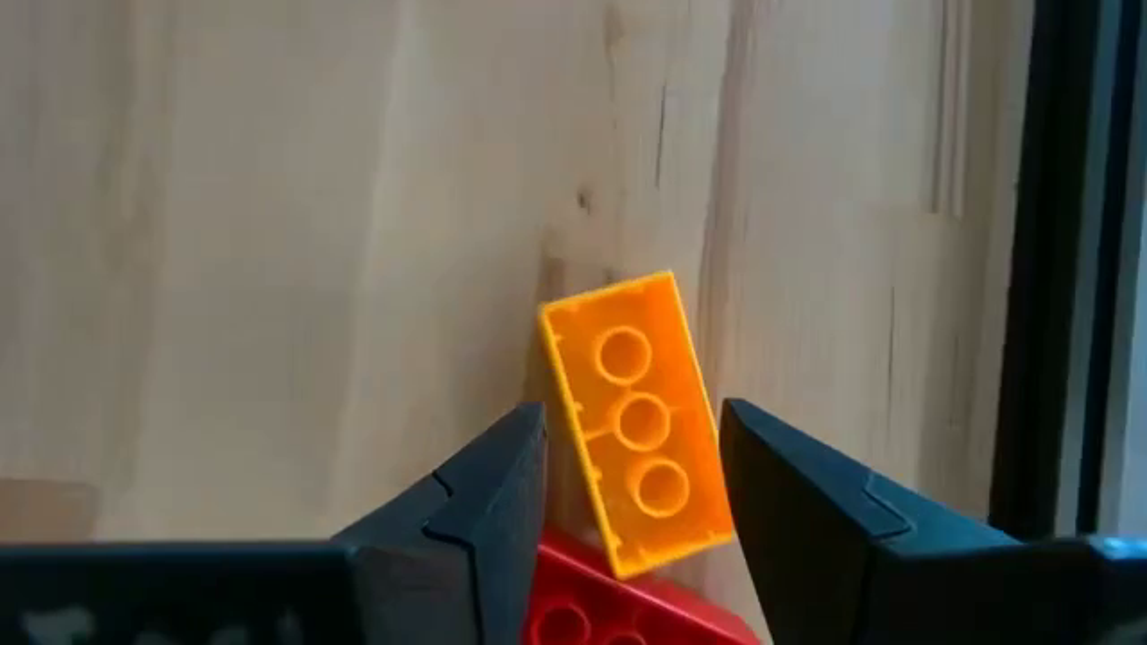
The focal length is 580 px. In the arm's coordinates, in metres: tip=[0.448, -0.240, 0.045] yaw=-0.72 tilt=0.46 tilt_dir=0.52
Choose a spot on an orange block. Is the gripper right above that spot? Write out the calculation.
Orange block: pixel (635, 427)
Going straight down, the gripper lands at: (616, 414)
Offset right in the picture ~ 0.004 m
Offset up in the picture ~ -0.003 m
Picture right, in the arm's axes = (cos(yaw), sin(yaw)) = (cos(-0.72), sin(-0.72)) = (0.752, -0.659)
Picture up, in the arm's axes = (-sin(yaw), cos(yaw)) = (0.659, 0.752)
Move = offset right * picture right + offset up * picture up = 0.004 * (0.752, -0.659) + (-0.003) * (0.659, 0.752) = (0.001, -0.005) m
New position = tip + move = (0.448, -0.240) + (0.001, -0.005) = (0.449, -0.245) m
Distance to move = sqrt(0.001**2 + (-0.005)**2) = 0.005 m
Lined up (within 0.02 m)? 0.005 < 0.02, so yes
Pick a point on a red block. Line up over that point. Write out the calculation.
Red block: pixel (592, 606)
Going straight down, the gripper lands at: (616, 414)
Offset right in the picture ~ -0.005 m
Offset up in the picture ~ -0.043 m
Picture right, in the arm's axes = (cos(yaw), sin(yaw)) = (cos(-0.72), sin(-0.72)) = (0.752, -0.659)
Picture up, in the arm's axes = (-sin(yaw), cos(yaw)) = (0.659, 0.752)
Move = offset right * picture right + offset up * picture up = -0.005 * (0.752, -0.659) + (-0.043) * (0.659, 0.752) = (-0.032, -0.029) m
New position = tip + move = (0.448, -0.240) + (-0.032, -0.029) = (0.416, -0.269) m
Distance to move = sqrt((-0.032)**2 + (-0.029)**2) = 0.043 m
Already lined up (within 0.02 m)? 0.043 >= 0.02, so no
